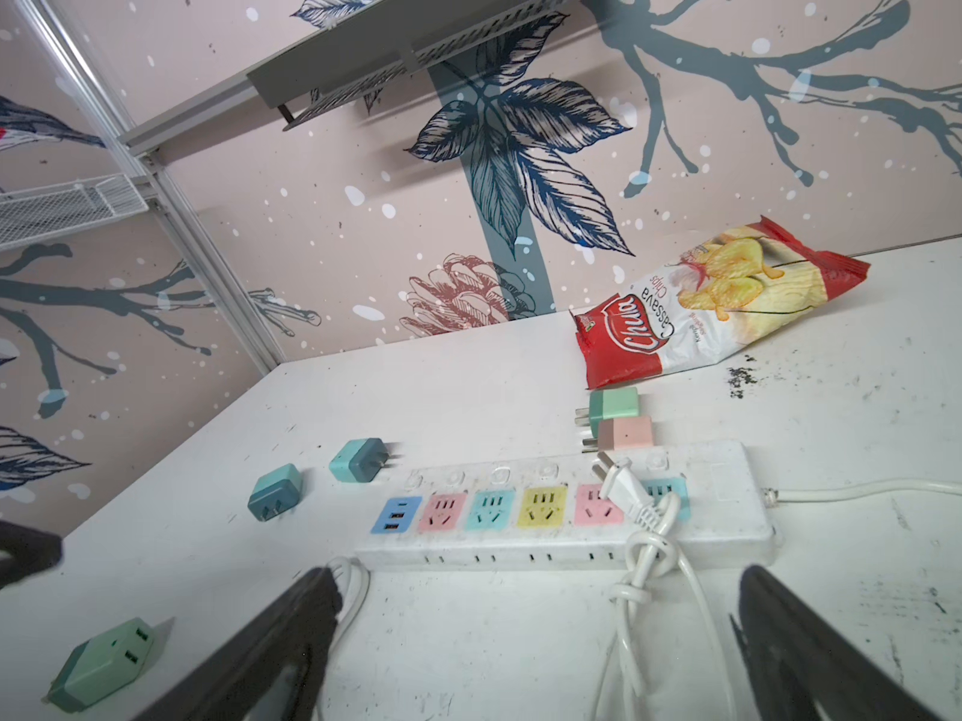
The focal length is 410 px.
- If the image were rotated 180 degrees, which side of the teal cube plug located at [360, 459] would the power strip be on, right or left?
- Left
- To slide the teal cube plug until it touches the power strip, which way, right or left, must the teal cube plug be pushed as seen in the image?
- Right
